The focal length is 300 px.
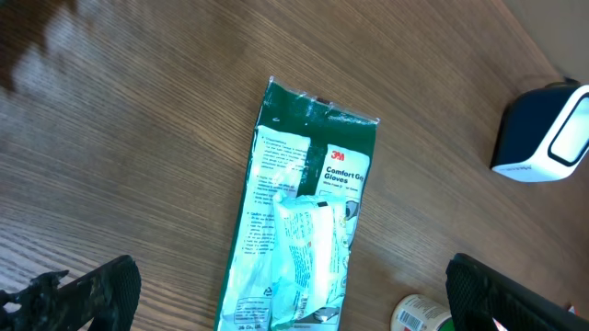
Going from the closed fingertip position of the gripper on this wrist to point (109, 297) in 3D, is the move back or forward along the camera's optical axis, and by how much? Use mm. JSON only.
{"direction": "back", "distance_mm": 18}

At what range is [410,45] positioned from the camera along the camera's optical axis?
0.351 meters

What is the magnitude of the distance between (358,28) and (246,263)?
26.7cm

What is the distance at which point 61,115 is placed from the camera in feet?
0.722

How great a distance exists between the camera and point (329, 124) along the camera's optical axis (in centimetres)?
29.9

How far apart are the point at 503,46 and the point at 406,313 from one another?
15.26 inches

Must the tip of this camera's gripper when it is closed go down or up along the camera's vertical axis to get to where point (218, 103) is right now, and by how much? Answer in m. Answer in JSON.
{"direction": "up", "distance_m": 0.089}

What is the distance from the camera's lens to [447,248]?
0.390 m

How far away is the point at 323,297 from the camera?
26.8 centimetres

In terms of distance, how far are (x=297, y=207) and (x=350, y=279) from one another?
0.132m

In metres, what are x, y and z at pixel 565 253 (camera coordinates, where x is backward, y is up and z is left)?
(-0.506, -0.150, -0.464)

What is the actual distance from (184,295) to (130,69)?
196mm

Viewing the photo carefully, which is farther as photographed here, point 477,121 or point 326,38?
point 477,121

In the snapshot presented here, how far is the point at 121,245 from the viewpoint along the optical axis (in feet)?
0.786

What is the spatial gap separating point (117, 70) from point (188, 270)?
0.577ft

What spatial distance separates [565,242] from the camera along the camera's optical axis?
0.505 meters

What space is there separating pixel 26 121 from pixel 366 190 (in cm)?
30.5

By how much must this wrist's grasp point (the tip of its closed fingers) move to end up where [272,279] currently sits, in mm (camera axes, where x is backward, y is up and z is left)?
(-184, -73, 20)

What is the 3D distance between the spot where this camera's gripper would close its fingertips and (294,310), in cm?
19.1

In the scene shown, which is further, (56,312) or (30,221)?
(30,221)

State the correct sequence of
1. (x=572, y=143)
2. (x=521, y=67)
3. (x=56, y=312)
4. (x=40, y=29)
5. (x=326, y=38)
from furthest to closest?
(x=521, y=67)
(x=572, y=143)
(x=326, y=38)
(x=40, y=29)
(x=56, y=312)

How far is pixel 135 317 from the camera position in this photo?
0.807 ft

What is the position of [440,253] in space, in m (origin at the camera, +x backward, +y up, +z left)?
(-0.385, -0.113, -0.189)

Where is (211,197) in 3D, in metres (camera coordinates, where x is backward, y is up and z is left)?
(-0.266, -0.028, 0.075)

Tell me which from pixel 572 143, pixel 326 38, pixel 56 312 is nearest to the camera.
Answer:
pixel 56 312

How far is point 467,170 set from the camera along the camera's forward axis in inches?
15.69
